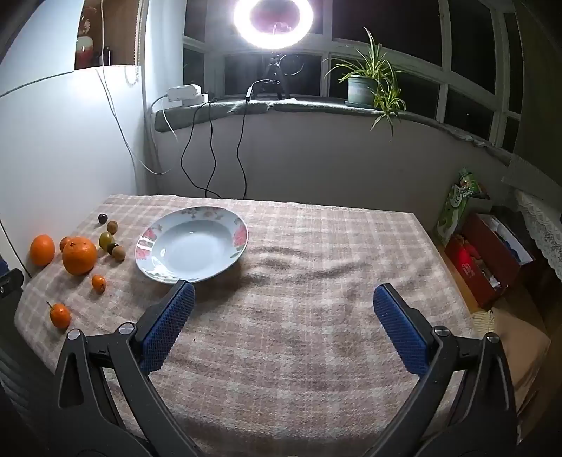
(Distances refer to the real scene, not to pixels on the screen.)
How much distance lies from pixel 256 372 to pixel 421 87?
169.0cm

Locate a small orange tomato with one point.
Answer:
(99, 283)

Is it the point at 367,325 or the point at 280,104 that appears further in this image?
the point at 280,104

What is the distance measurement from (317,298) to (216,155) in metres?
0.580

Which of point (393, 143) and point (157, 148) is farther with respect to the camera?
point (157, 148)

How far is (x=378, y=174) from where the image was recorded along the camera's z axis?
67.5cm

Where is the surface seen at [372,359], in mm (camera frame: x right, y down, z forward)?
(93, 142, 176)

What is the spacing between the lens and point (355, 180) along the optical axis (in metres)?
0.693

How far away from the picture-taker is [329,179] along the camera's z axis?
0.701 m

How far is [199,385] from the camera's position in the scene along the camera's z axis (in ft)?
0.495

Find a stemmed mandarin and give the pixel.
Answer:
[60,315]

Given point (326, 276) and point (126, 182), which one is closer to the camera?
point (326, 276)

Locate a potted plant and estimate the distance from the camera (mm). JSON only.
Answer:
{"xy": [361, 88], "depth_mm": 566}

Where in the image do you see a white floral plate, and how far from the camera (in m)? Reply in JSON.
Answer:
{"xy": [239, 229], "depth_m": 0.326}

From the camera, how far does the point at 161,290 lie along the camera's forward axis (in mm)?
247

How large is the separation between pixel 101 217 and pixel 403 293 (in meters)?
0.598

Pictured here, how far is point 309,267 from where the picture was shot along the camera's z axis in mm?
300

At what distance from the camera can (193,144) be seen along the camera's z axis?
0.646m

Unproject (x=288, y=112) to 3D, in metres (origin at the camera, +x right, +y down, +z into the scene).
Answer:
(0.020, -0.328, 0.591)

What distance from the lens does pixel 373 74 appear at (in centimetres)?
52.9

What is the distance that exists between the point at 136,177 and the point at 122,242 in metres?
0.421
